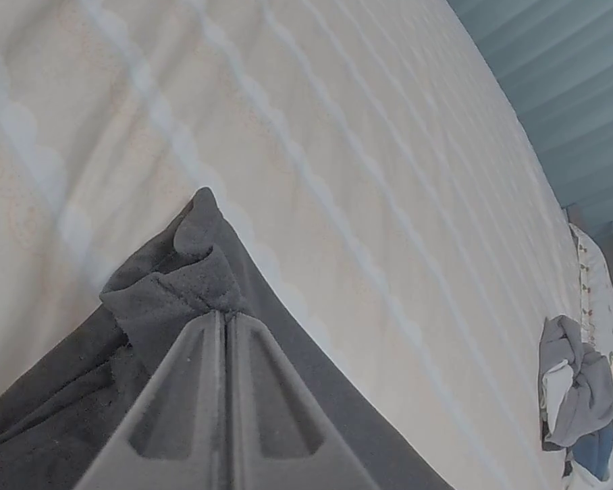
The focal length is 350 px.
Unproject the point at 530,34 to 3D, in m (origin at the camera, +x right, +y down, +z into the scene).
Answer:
(0.956, -0.760, 1.162)

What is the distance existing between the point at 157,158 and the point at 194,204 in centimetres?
3.1

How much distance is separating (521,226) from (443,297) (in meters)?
0.43

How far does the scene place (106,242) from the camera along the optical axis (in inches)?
5.65

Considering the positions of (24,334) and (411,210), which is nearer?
(24,334)

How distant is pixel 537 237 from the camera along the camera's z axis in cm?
76.1

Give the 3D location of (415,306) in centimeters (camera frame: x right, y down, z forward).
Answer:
(9.5, 5.5, 31.6)

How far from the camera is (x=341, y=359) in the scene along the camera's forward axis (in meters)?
0.24

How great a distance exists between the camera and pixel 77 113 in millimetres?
137

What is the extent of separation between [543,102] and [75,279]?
1743 millimetres

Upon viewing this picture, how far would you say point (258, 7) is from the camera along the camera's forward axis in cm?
25.1

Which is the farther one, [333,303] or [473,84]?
[473,84]

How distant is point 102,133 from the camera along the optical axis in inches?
5.76

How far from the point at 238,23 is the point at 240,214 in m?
0.15

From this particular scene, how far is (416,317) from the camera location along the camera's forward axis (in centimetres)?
31.4

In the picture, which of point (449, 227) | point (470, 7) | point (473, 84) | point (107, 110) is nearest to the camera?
point (107, 110)

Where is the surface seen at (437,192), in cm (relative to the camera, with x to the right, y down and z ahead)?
(15.2, -5.4, 40.3)

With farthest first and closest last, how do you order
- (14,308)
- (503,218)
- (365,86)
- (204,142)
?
(503,218) → (365,86) → (204,142) → (14,308)

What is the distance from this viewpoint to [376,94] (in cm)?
35.8

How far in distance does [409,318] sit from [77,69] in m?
0.30

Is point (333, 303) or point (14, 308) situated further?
point (333, 303)

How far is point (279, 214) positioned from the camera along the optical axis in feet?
0.73

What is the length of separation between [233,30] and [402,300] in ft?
0.84
